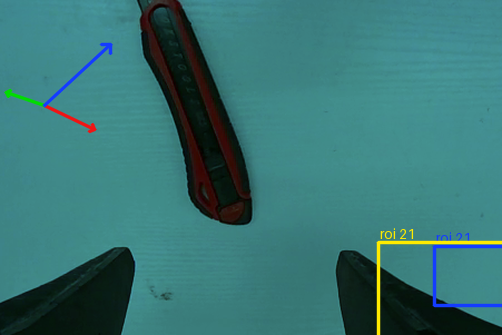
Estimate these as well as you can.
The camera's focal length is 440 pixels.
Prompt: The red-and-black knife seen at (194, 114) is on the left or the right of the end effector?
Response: left

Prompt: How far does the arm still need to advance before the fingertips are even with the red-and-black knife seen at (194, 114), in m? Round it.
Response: 0.13 m

